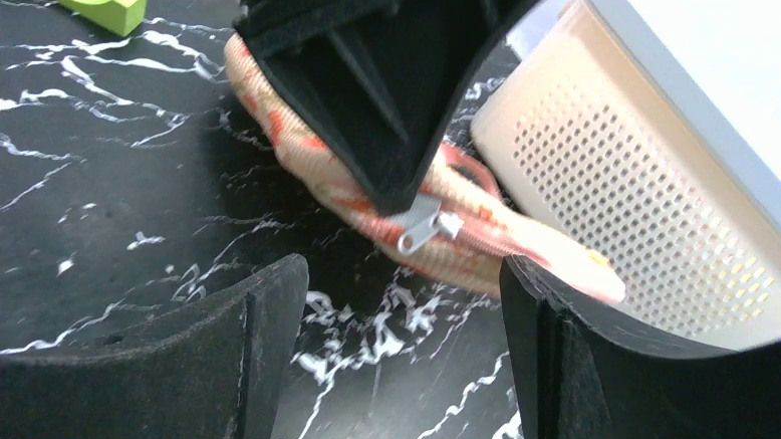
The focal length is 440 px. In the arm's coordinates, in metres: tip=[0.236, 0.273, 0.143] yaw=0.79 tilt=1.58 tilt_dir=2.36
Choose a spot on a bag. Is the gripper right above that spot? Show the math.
Bag: at (451, 238)
Where the gripper would land: (276, 376)
Gap right in the image ≈ 0.018 m
Gap up in the image ≈ 0.013 m
Image right, in the arm's axes = (cos(yaw), sin(yaw)) = (cos(0.79), sin(0.79)) = (0.704, 0.710)
Image up, in the arm's axes = (-sin(yaw), cos(yaw)) = (-0.710, 0.704)
Move = gap right · image right + gap up · image up = 0.018 · (0.704, 0.710) + 0.013 · (-0.710, 0.704) = (0.003, 0.022) m
New position = tip + move = (0.236, 0.273) + (0.003, 0.022) = (0.239, 0.295) m
Length of the move = √(0.003² + 0.022²) = 0.022 m
Lined up (within 0.02 m)? 0.022 ≥ 0.02, so no
